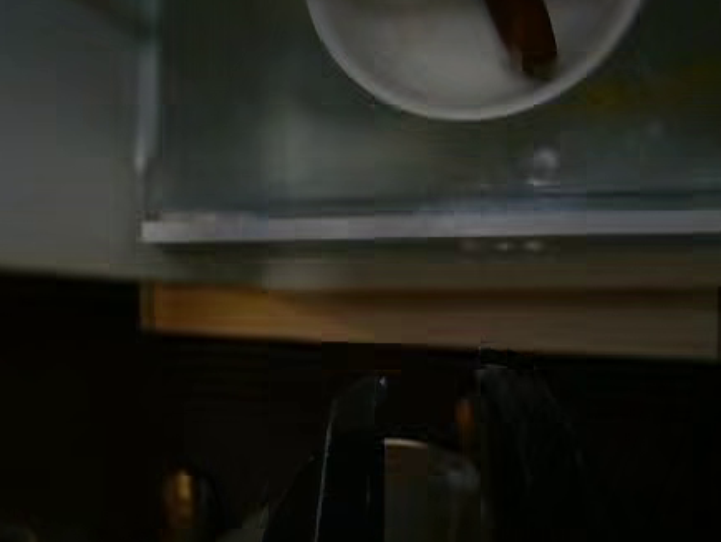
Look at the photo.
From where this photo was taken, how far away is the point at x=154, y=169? 0.331 metres
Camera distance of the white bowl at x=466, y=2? 0.293 metres
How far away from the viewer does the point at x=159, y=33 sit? 0.331 metres
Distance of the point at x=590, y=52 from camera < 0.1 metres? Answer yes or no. no
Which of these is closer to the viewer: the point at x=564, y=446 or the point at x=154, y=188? the point at x=564, y=446
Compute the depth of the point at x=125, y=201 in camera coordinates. 0.319 metres
